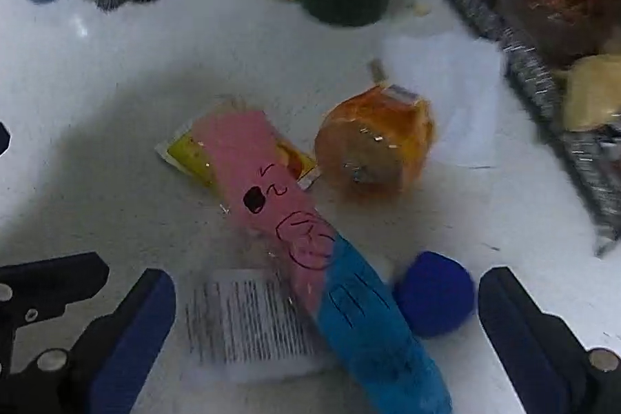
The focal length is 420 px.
### If the photo were a map with north at the top, would the blue cap seen at <435, 293> be south of the orange plastic cup?
1) yes 2) no
1

### Rejecting the object shown higher in the frame, which of the blue cap seen at <435, 293> or the orange plastic cup would be chosen?
1) the orange plastic cup 2) the blue cap
2

### Sliding the blue cap seen at <435, 293> straight sideways out of the frame, which way is the shorter trip, left or right?
1) left 2) right
2

